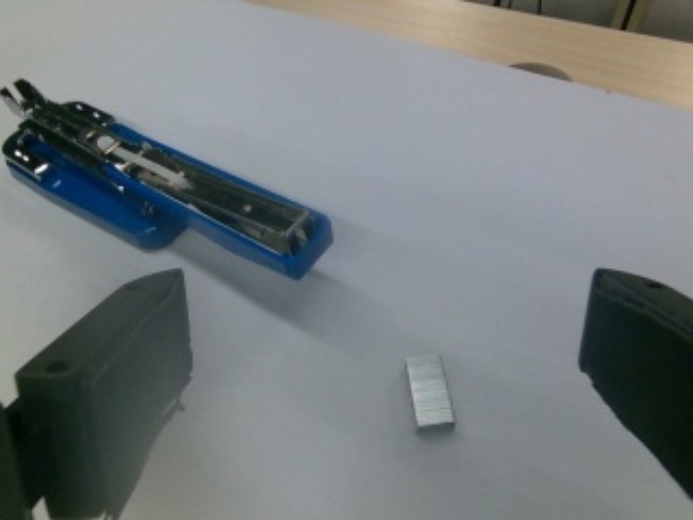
**Between the spot at x=137, y=167 and the spot at x=661, y=440, what's closest to the camera? Return JSON.**
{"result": "spot at x=661, y=440"}

**Depth reading at the spot at x=479, y=31, in mm? Return JSON.**
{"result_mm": 339}

**How far back from the lens is the spot at x=278, y=432, in mm? Return JSON.**
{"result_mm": 162}

**How much distance lies between the spot at x=137, y=167 and the spot at x=639, y=31, point to point, in mm? Return JSON.**
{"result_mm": 1420}

**What's the as-the-crow-flies distance from the spot at x=278, y=432 to the spot at x=683, y=330, in mm? Return JSON.**
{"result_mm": 127}

**What's the camera's distance to the spot at x=574, y=438, in mm? Return JSON.**
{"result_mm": 149}

**From the camera, how far is the spot at x=683, y=330, in mm? Return JSON.**
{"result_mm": 72}

